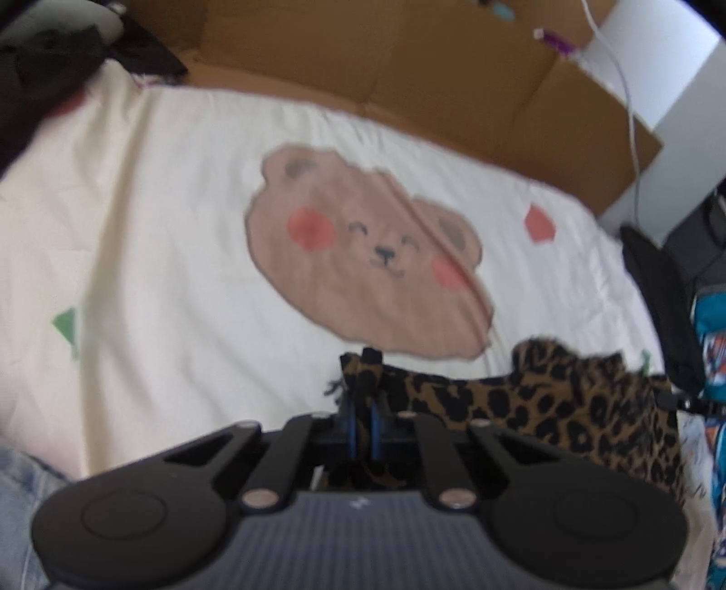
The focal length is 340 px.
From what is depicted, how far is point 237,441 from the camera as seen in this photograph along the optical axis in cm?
7.9

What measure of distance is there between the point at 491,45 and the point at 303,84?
0.267 metres

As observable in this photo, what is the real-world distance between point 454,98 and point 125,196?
1.337 feet

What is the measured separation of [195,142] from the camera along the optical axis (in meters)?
0.230

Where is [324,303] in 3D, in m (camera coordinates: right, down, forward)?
(-0.022, -0.010, 0.204)

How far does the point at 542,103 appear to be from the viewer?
34.0 cm

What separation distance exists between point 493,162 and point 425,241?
0.289 m

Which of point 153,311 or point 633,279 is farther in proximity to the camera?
point 633,279

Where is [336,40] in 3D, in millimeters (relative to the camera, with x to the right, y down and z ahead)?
(-30, -376, 335)

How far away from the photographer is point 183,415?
0.476 ft

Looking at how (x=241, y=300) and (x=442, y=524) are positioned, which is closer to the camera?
(x=442, y=524)

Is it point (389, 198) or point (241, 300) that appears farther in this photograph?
point (389, 198)

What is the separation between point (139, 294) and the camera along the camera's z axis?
0.162 meters

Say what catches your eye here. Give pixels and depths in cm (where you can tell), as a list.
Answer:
- white bedsheet (181, 236): 18.9 cm
- white cable (628, 100)
- leopard-print garment (557, 404)

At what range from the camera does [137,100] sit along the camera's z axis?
0.230 metres

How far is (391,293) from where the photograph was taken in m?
0.225

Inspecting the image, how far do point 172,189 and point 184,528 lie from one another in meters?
0.229

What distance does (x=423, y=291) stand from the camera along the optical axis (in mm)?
236
